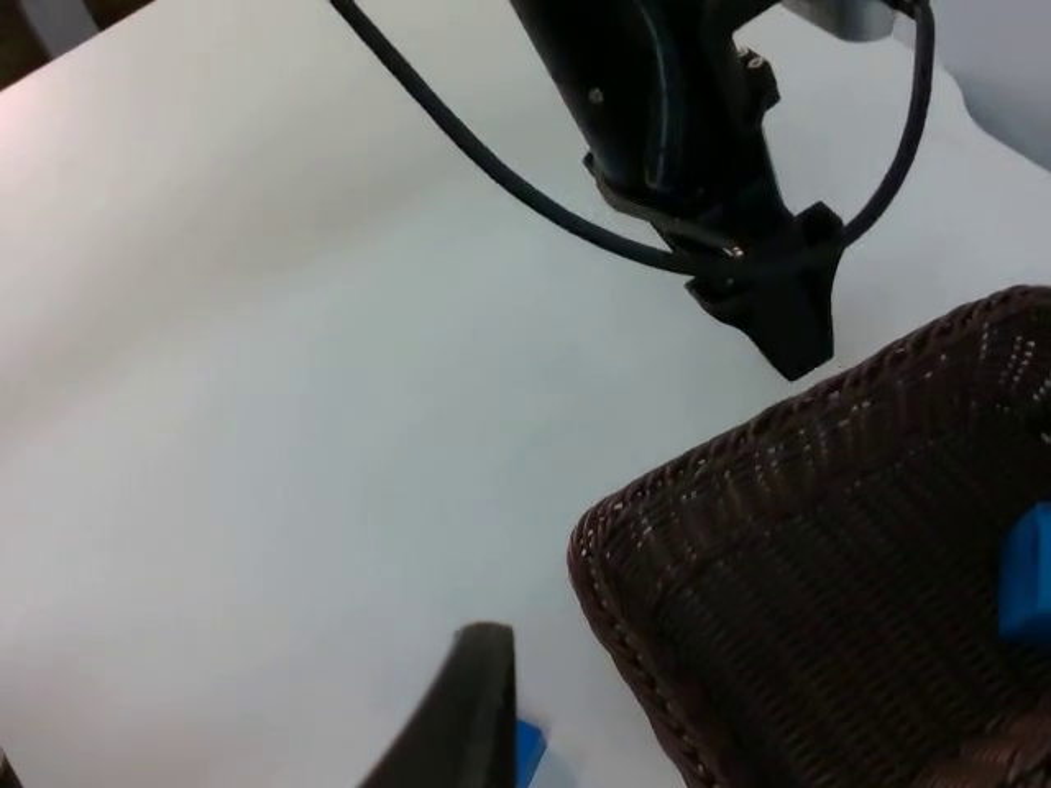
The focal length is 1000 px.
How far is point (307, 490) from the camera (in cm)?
56.5
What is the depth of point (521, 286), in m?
0.62
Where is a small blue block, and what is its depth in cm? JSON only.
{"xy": [1027, 545], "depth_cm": 45.7}
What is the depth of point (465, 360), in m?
0.60
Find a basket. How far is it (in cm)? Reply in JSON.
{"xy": [785, 590], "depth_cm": 49.8}
